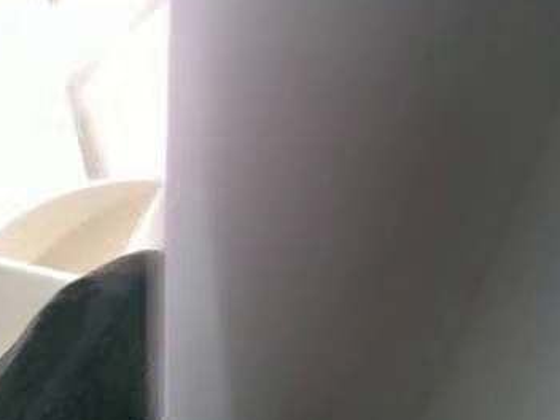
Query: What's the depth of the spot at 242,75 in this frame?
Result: 5.8 cm
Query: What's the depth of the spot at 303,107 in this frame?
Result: 5.5 cm
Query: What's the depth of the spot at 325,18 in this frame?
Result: 5.1 cm
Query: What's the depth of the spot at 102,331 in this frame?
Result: 6.9 cm
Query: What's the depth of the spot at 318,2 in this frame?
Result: 5.2 cm
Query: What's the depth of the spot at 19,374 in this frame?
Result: 6.5 cm
